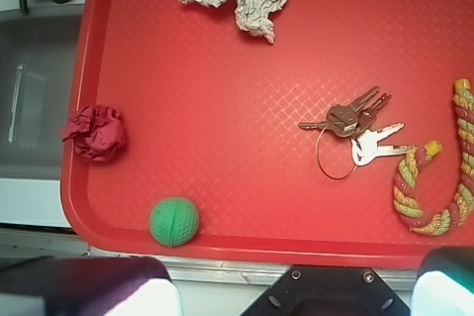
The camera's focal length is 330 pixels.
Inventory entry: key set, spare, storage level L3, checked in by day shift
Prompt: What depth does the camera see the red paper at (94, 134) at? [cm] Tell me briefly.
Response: 27.2 cm or so.

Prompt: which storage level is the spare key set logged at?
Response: The spare key set is logged at storage level L3.

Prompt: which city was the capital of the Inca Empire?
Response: Cusco was the capital of the Inca Empire.

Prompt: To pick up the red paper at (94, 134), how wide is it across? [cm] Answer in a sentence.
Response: It's about 4.5 cm across.

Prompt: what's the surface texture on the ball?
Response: Small dimples, plus a groove

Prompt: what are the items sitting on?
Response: They're on a red tray with a raised rim.

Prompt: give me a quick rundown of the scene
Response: A red tray holds a green ball, a bunch of keys on a ring, a curved multicolored rope and some crumpled paper, one piece red and the rest pale. A grey basin-like container is at the left. Dark gripper parts show along the bottom edge.

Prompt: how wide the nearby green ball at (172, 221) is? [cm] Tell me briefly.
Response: Around 4.0 cm across.

